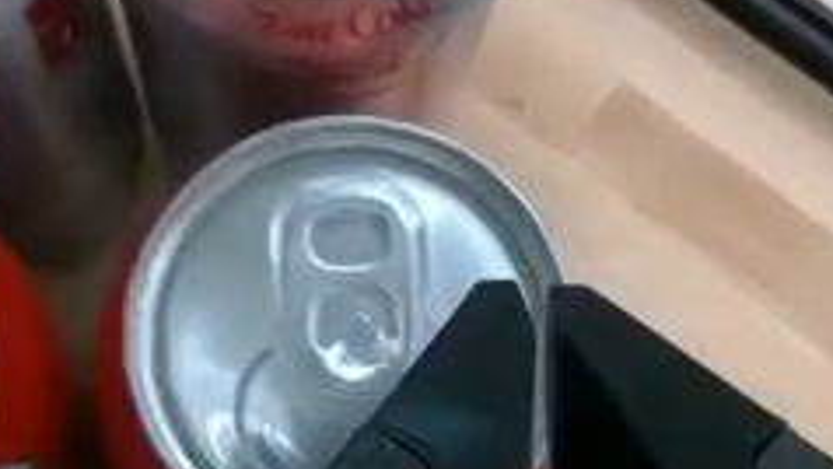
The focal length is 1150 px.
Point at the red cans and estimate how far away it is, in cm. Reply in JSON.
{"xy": [330, 285], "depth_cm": 14.2}
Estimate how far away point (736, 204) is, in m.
0.445
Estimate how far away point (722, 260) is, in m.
0.436
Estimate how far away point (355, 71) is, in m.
0.172
